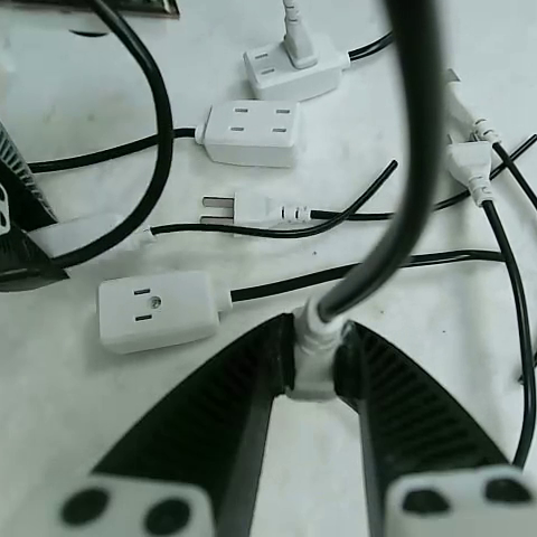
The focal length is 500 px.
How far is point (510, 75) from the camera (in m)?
0.285
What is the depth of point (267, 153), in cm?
25.1
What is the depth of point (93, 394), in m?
0.224
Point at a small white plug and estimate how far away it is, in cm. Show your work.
Pixel: (471, 157)
Edge pixels: (451, 175), (489, 173)
Apparent size = √((489 − 451)² + (175 − 173)²) = 38 px
Real size ≈ 1.8 cm
Distance from the camera = focal length × real size / apparent size = 500 × 1.8 / 38 = 23.7 cm
